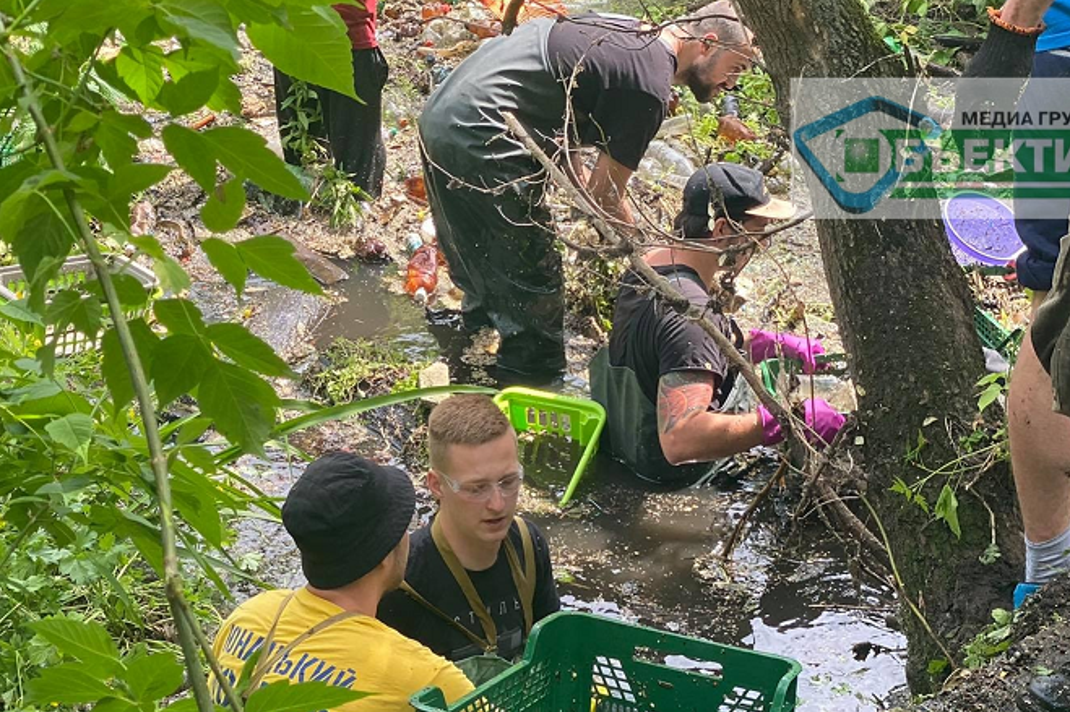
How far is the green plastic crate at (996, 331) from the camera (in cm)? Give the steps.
Opposite edges: (974, 312), (1021, 337)
Physical size ~ 17.2 cm
Size in pixels = sqrt((1021 - 974)**2 + (337 - 312)**2) = 53 px
Focal length ~ 1500 px
Depth = focal length * physical size / size in pixels = 1500 * 17.2 / 53 = 486.8 cm
